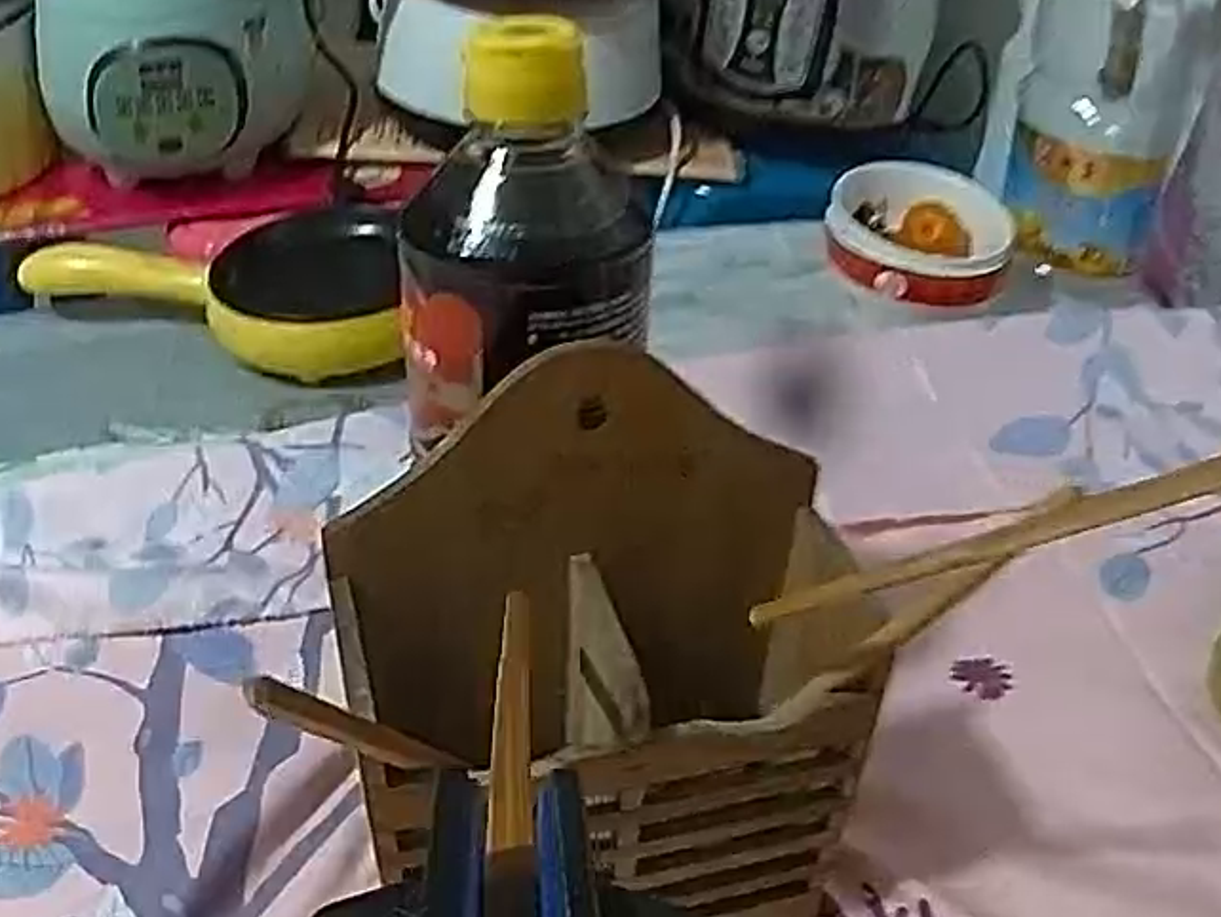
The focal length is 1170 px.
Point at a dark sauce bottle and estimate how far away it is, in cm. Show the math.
Location: (520, 242)
Opposite edges: (400, 236), (647, 219)
Size in the image = sqrt((647 - 400)^2 + (236 - 219)^2) = 248 px
Real size: about 7.0 cm
Distance = focal length * real size / size in the image = 1170 * 7.0 / 248 = 33.0 cm
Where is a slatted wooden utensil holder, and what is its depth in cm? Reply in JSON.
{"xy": [594, 491], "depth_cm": 31.9}
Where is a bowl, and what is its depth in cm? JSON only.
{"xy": [889, 191], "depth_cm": 70.7}
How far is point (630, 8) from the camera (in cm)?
82.1
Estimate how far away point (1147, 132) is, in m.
0.67
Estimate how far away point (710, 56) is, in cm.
86.7
